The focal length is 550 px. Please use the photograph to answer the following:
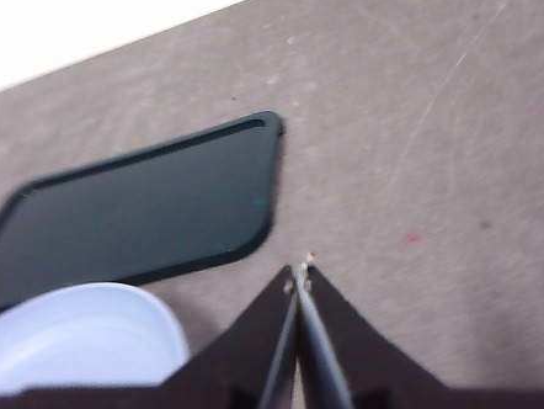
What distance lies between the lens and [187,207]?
15.50 inches

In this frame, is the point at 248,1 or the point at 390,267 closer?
the point at 390,267

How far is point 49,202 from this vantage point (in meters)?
0.482

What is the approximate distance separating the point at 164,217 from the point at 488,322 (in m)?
0.232

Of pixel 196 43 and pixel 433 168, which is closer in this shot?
pixel 433 168

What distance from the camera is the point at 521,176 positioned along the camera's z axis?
0.299 m

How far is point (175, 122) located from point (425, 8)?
0.850 feet

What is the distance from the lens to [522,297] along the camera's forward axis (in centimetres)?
24.5

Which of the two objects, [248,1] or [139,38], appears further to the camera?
[139,38]

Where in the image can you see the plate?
(43,352)

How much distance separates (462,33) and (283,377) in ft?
1.351

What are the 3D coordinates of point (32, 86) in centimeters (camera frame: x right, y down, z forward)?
(-33.8, -16.7, 79.7)

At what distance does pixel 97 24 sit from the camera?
77.5 centimetres

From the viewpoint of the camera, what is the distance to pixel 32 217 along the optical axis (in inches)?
18.66

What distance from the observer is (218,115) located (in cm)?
50.1

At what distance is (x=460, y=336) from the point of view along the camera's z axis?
0.799 ft

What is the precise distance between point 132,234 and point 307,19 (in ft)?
1.100

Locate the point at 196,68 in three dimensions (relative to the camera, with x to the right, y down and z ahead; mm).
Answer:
(-84, -152, 616)
